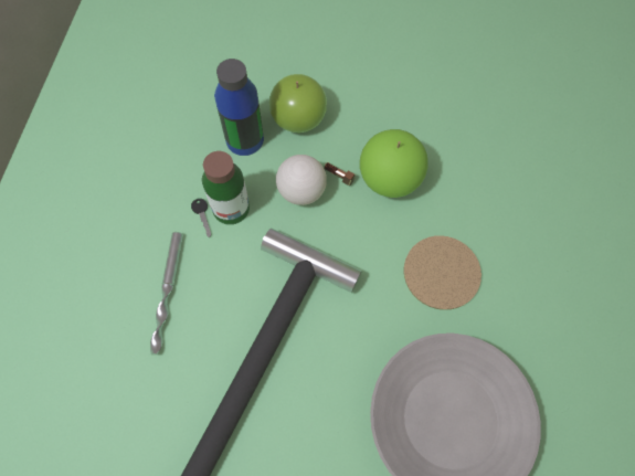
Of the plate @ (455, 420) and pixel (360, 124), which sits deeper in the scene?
pixel (360, 124)
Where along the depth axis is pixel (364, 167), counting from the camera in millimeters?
~643 mm
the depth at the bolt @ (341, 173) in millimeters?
~681 mm
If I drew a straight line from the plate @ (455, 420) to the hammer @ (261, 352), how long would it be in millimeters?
~206 mm
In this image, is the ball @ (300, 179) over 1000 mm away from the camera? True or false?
false
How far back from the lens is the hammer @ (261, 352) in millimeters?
~590 mm
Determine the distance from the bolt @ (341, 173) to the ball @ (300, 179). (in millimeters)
~69 mm
